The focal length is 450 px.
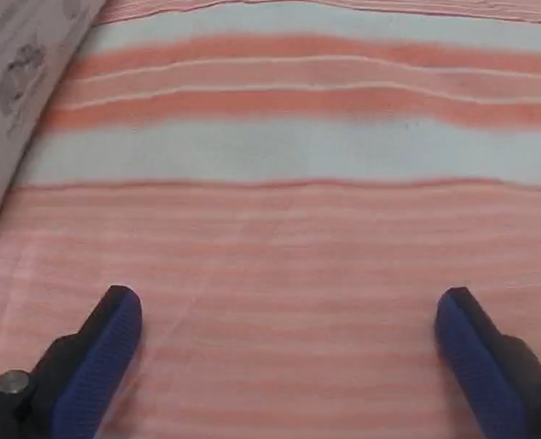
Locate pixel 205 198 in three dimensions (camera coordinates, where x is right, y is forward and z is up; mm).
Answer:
(-22, 147, 7)

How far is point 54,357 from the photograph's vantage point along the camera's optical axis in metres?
0.084

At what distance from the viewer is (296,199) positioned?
0.144 metres

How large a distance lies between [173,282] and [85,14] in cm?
14.6

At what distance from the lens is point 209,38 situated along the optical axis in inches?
7.69

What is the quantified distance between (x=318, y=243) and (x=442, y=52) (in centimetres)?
11.2

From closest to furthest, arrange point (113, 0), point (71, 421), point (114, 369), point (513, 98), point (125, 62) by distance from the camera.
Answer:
point (71, 421), point (114, 369), point (513, 98), point (125, 62), point (113, 0)

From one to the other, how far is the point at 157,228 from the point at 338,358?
0.228ft

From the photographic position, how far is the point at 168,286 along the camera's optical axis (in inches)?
5.16

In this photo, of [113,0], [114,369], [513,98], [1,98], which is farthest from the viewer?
[113,0]

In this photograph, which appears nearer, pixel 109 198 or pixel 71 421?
pixel 71 421

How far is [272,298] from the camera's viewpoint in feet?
0.416

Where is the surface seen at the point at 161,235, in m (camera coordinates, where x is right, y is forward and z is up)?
(-0.035, 0.140, -0.006)

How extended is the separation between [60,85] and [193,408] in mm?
158

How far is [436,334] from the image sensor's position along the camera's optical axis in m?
0.115

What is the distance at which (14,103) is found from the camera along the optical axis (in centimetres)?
14.5

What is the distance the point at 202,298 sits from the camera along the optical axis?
128mm

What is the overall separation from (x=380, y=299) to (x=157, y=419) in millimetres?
70

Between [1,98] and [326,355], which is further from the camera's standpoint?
[1,98]

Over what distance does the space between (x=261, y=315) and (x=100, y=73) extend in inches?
5.42

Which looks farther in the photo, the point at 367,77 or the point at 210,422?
the point at 367,77

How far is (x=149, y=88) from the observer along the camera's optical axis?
0.180 meters

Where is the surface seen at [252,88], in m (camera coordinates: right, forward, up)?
(-0.008, 0.174, 0.052)
